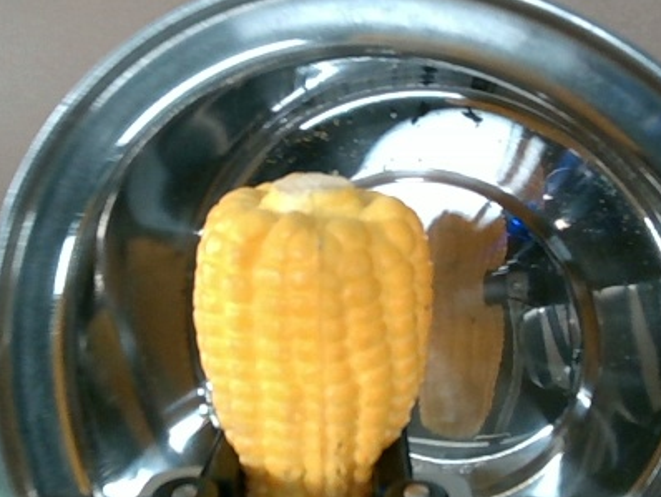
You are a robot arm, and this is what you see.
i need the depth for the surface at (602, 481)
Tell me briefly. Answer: The distance from the camera to the surface at (602, 481) is 242 mm.
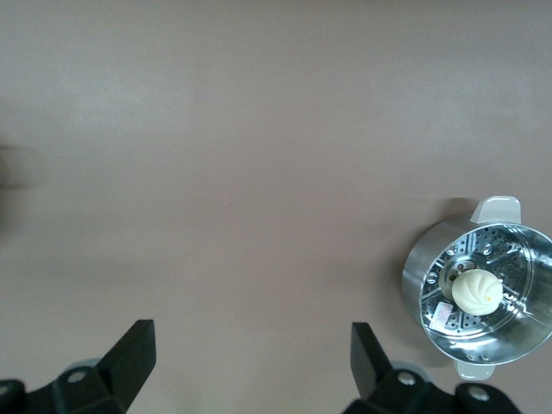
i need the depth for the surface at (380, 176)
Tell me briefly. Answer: The distance from the camera to the surface at (380, 176) is 553 mm.
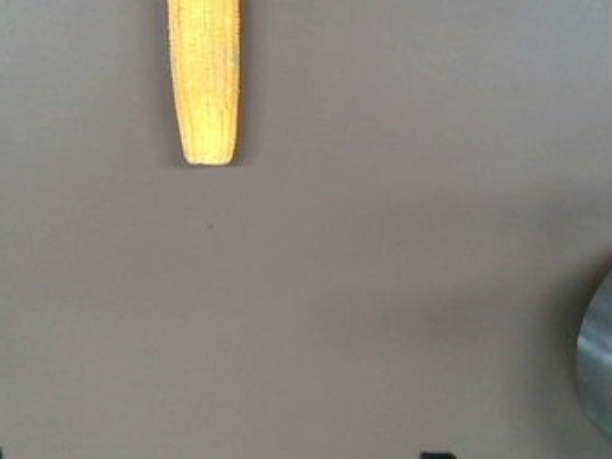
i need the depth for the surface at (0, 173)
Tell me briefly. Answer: The distance from the camera to the surface at (0, 173) is 531 mm.
